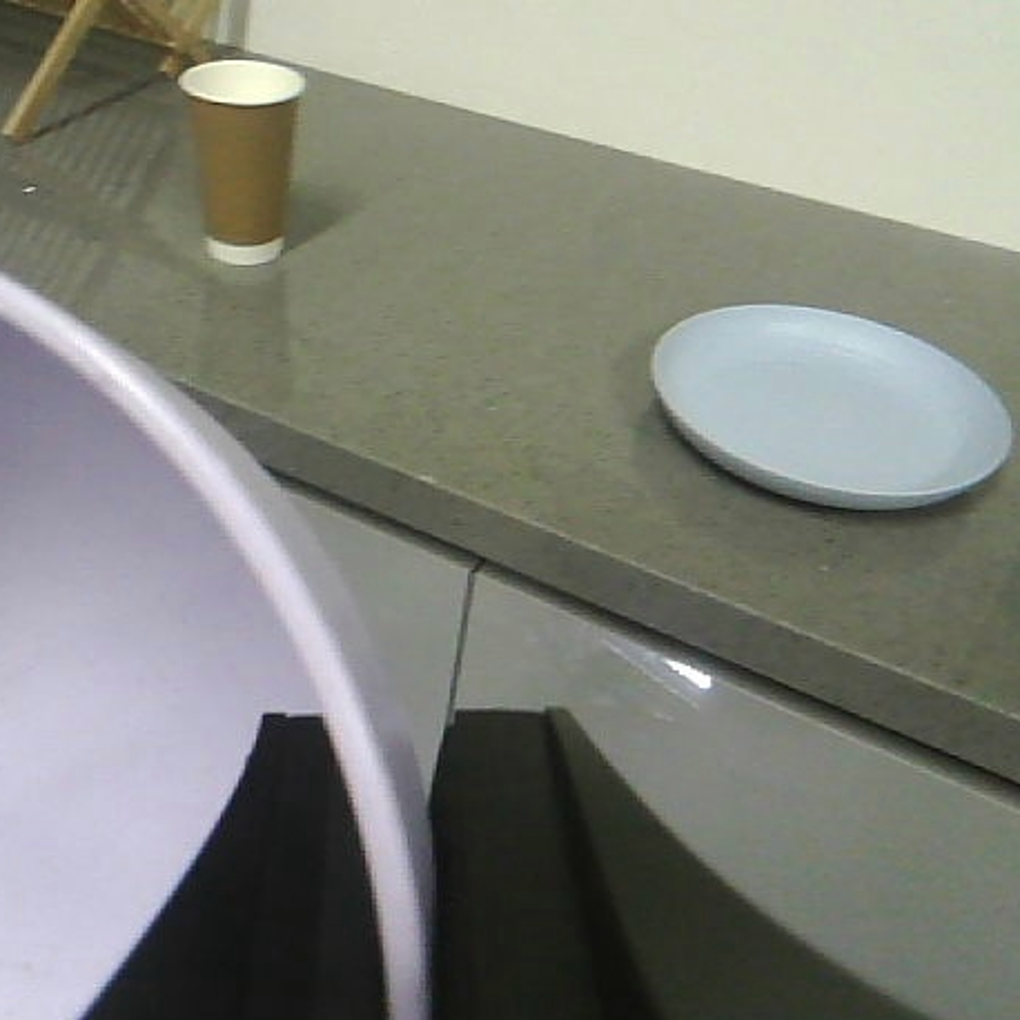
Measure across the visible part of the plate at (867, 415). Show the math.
Physical span ≈ 22.4 cm
Edges: (654, 373), (1010, 444)
Apparent span = sqrt((1010 - 654)^2 + (444 - 373)^2) = 363 px
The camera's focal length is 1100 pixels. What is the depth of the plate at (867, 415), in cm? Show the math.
Distance from the camera = focal length * physical span / apparent span = 1100 * 22.4 / 363 = 67.9 cm
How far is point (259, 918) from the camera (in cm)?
8.3
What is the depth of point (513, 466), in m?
0.691
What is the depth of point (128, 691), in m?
0.149
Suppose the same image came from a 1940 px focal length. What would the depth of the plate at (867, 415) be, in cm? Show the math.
Distance from the camera = focal length * physical span / apparent span = 1940 * 22.4 / 363 = 119.7 cm
